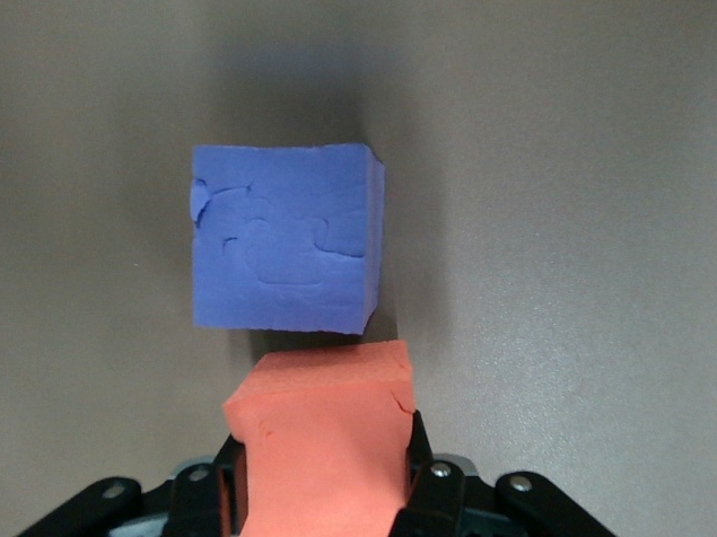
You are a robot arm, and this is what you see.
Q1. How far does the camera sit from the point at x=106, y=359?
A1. 22.1 cm

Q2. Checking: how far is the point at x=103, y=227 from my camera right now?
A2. 21.5 cm

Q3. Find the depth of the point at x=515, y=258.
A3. 19.0 cm

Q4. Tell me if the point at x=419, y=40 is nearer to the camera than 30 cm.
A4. yes

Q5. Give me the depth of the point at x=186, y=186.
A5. 20.8 cm

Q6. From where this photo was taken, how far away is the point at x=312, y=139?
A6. 19.7 cm

